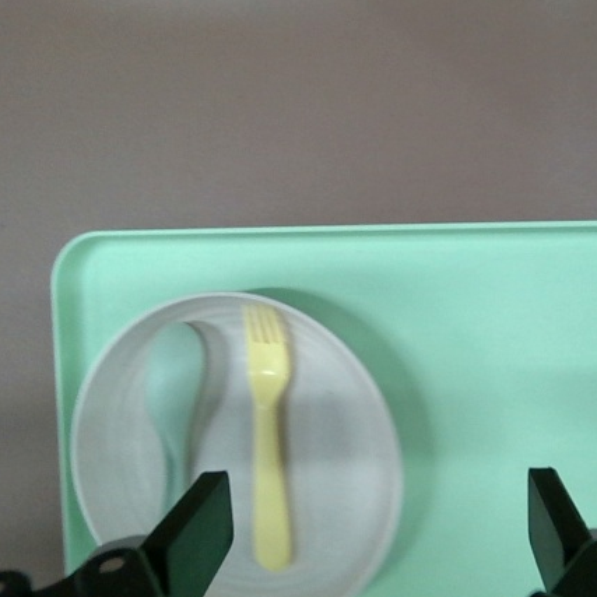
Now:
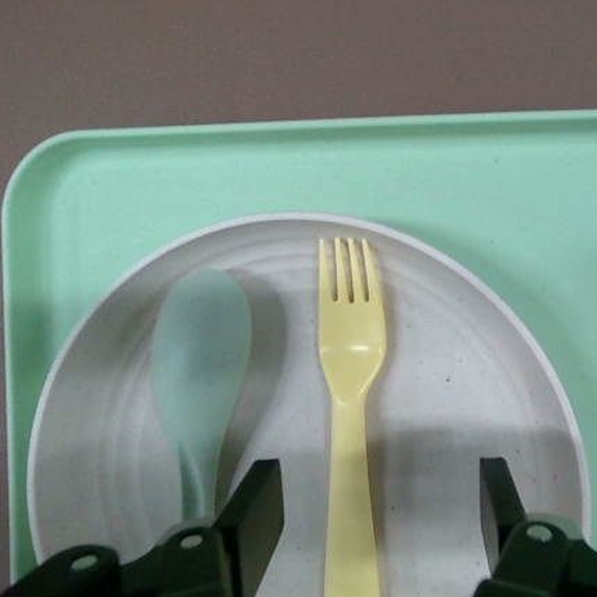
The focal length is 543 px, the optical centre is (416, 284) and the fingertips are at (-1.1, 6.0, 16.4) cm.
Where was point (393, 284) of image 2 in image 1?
[292, 332]
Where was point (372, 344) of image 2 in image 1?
[277, 371]
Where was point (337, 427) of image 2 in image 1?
[258, 420]
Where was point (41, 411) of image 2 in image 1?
[78, 411]
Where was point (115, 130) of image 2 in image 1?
[119, 232]
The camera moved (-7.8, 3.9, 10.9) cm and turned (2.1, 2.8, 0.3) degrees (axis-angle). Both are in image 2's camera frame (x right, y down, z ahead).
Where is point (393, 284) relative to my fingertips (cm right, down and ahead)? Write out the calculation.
In image 1: (292, 332)
Lens distortion: small
With the camera's turn undone = (292, 332) rotated by (-2.1, -2.8, -0.3) degrees = (263, 354)
Disparity in x = 263 - 393 = -130 px
Pixels from centre = 263 - 416 = -153 px
Depth = (focal length * move right - pixels from centre * move ahead) / disparity = (543 * (-7.8) - (-153) * 10.9) / (-130) = (-4235.4 - (-1667.7)) / (-130) = -2567.7 / (-130) = 19.8 cm
Right of the camera = (x - centre x) * depth / focal length = (393 - 416) * 19.8 / 543 = -0.8 cm
Down from the camera = (y - centre y) * depth / focal length = (284 - 284) * 19.8 / 543 = 0.0 cm
From the fingertips = (right, down, depth) - fingertips = (-0.8, 0.0, 19.8) - (-1.1, 6.0, 16.4) = (0.3, -6.0, 3.4) cm
If I closed now, would that point be between the fingertips? no
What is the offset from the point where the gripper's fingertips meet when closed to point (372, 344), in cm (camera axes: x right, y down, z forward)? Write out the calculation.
In image 1: (277, 371)
Lens distortion: small
With the camera's turn undone = (277, 371) rotated by (-2.1, -2.8, -0.3) degrees = (248, 394)
Disparity in x = 248 - 372 = -124 px
Pixels from centre = 248 - 416 = -168 px
Depth = (focal length * move right - pixels from centre * move ahead) / disparity = (543 * (-7.8) - (-168) * 10.9) / (-124) = (-4235.4 - (-1831.2)) / (-124) = -2404.2 / (-124) = 19.4 cm
Right of the camera = (x - centre x) * depth / focal length = (372 - 416) * 19.4 / 543 = -1.6 cm
Down from the camera = (y - centre y) * depth / focal length = (344 - 284) * 19.4 / 543 = 2.1 cm
From the fingertips = (right, down, depth) - fingertips = (-1.6, 2.1, 19.4) - (-1.1, 6.0, 16.4) = (-0.5, -3.9, 3.0) cm
If I closed now, would that point be between the fingertips? no
